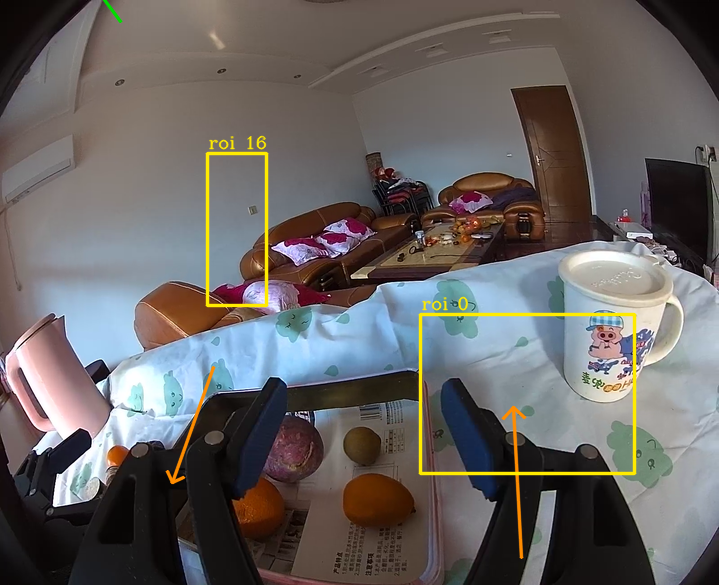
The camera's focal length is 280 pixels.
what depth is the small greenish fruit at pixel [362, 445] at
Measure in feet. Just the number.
0.6
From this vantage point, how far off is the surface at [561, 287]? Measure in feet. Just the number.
0.8
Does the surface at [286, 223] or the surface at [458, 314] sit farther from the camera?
surface at [286, 223]
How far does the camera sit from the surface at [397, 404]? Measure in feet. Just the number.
0.7
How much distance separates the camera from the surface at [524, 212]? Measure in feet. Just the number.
8.5
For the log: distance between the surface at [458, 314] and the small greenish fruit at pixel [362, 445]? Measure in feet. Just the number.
0.5
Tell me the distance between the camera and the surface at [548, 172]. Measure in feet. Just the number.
9.8
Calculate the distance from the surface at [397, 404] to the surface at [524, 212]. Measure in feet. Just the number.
10.5
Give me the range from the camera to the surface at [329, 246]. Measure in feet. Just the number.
8.5
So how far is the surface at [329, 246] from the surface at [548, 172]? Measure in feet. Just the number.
11.0
